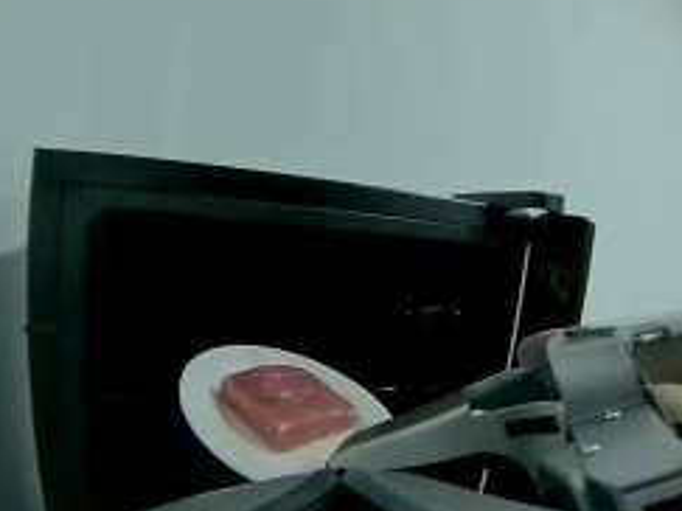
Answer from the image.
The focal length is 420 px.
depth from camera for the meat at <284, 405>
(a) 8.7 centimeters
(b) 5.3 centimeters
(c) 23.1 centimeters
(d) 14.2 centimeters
(c) 23.1 centimeters
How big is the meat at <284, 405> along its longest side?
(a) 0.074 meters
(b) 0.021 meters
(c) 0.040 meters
(a) 0.074 meters
